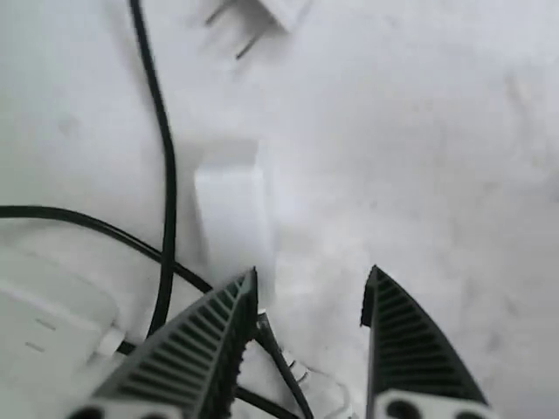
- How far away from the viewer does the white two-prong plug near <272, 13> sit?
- Close to 0.123 m.
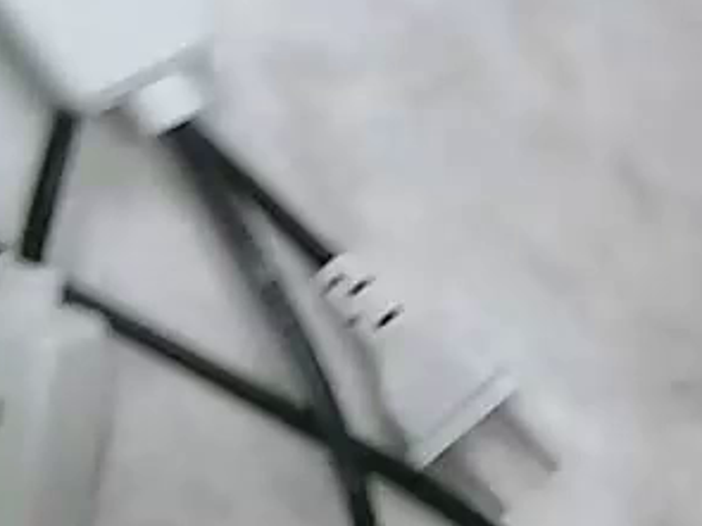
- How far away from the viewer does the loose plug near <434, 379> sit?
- Close to 0.183 m.
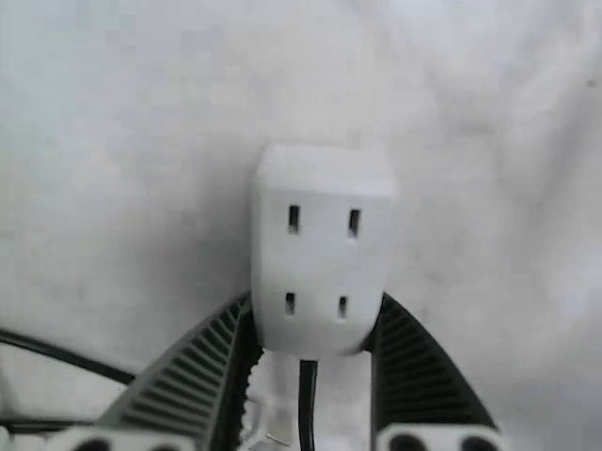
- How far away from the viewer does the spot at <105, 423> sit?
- Close to 0.079 m.
